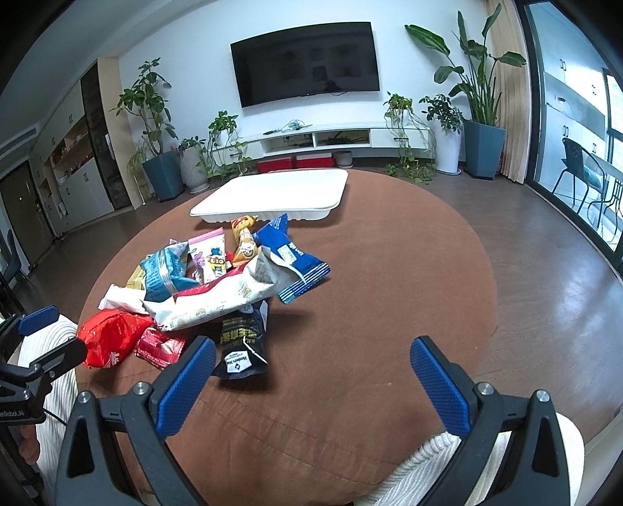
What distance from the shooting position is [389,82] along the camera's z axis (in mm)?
1522

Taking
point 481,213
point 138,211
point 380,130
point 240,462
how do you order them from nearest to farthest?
point 240,462, point 481,213, point 380,130, point 138,211

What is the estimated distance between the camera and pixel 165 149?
2051mm

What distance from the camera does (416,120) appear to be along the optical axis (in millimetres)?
1666

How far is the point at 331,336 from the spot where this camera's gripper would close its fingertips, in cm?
9.8

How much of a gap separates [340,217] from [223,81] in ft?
7.676

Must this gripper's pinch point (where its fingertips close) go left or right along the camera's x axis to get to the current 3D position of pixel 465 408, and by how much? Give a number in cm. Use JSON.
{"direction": "right", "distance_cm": 4.8}

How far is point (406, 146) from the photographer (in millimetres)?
1761

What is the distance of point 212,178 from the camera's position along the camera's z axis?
2214 millimetres

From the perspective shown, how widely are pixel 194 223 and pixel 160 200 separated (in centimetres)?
240.1

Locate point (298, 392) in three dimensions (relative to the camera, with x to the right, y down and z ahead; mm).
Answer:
(-11, 99, 181)

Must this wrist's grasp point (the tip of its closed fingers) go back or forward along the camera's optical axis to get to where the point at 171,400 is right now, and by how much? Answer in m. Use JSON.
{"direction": "back", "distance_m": 0.067}

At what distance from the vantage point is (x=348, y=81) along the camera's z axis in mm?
1565

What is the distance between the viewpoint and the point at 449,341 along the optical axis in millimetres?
194

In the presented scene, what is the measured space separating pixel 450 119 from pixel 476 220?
3.097 feet

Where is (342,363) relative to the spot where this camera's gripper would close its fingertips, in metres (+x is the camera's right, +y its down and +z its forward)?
(0.025, 0.043, 0.068)

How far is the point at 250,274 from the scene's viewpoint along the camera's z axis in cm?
19.5

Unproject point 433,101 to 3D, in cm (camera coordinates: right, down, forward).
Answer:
(99.5, -140.6, 141.3)

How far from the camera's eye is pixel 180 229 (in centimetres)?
45.0

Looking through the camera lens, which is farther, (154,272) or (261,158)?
(261,158)

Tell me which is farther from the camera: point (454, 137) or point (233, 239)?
point (454, 137)

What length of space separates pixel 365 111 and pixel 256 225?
205.7 cm

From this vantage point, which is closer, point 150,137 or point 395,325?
point 395,325

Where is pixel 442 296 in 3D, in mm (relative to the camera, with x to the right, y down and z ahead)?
(145, 27, 240)

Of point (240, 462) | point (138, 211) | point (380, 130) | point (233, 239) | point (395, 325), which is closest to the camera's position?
point (240, 462)

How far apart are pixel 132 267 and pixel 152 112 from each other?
248.7 cm

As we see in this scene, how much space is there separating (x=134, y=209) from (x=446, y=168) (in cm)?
356.0
